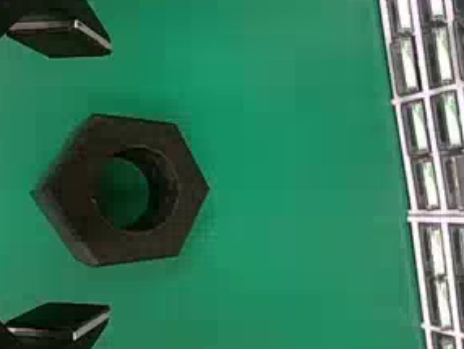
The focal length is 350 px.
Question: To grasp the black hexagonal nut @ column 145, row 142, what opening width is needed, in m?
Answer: 0.086 m

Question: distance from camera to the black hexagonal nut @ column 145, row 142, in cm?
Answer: 21.2 cm

